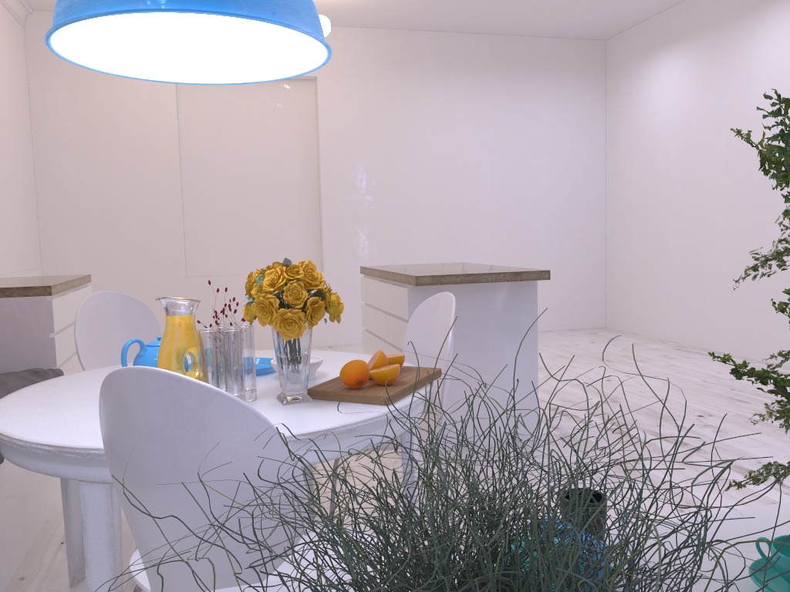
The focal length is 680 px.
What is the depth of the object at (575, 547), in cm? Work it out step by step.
Opposite edges: (541, 533), (604, 533)
Actual size ≈ 7.3 cm
Apparent size = 604 − 541 = 63 px
Distance from the camera = focal length × actual size / apparent size = 680 × 7.3 / 63 = 78.8 cm
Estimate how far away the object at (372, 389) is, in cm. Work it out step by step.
Opposite edges: (308, 395), (441, 373)
Actual size ≈ 35.3 cm
Apparent size = √((441 − 308)² + (395 − 373)²) = 135 px
Distance from the camera = focal length × actual size / apparent size = 680 × 35.3 / 135 = 177.8 cm
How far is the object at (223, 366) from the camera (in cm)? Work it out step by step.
Opposite edges: (242, 322), (243, 399)
Actual size ≈ 18.5 cm
Apparent size = √((243 − 242)² + (399 − 322)²) = 77 px
Distance from the camera = focal length × actual size / apparent size = 680 × 18.5 / 77 = 163.4 cm
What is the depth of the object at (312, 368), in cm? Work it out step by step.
Opposite edges: (272, 365), (322, 361)
Actual size ≈ 14.4 cm
Apparent size = √((322 − 272)² + (365 − 361)²) = 50 px
Distance from the camera = focal length × actual size / apparent size = 680 × 14.4 / 50 = 195.8 cm
